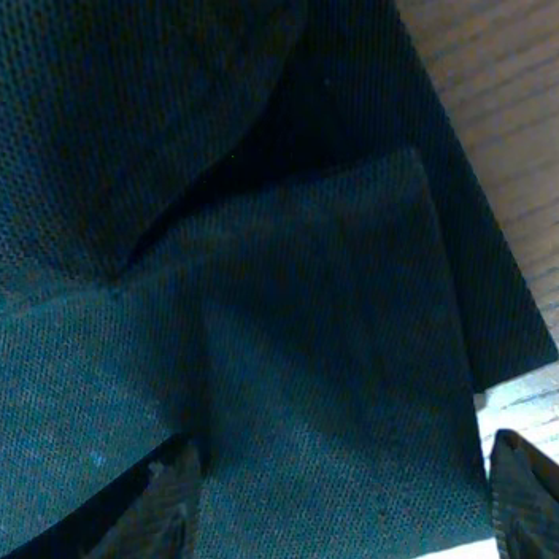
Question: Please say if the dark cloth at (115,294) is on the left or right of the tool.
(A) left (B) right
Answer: A

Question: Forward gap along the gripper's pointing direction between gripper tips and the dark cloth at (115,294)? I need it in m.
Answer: 0.011 m.

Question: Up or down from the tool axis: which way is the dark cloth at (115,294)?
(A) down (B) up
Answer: B

